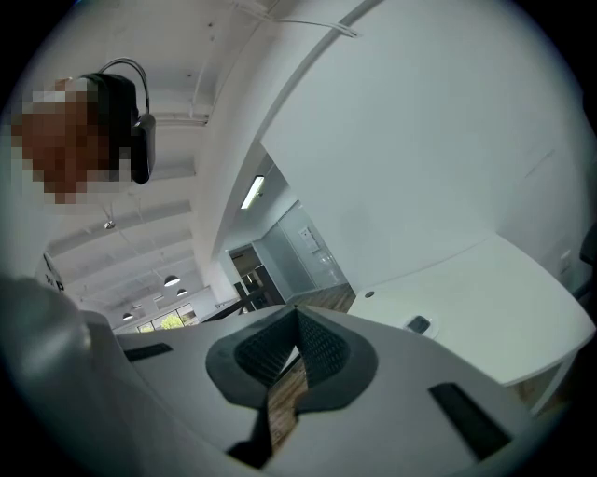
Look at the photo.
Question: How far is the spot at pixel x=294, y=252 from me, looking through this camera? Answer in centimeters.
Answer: 514.8 centimeters

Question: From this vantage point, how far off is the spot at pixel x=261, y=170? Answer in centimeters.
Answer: 328.3 centimeters

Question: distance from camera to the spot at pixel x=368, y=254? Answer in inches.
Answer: 32.0 inches

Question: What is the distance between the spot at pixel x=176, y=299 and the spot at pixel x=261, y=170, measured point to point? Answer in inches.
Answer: 239.9 inches

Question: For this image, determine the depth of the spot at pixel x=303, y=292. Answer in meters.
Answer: 5.503 meters

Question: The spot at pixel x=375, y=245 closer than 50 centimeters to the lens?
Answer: No

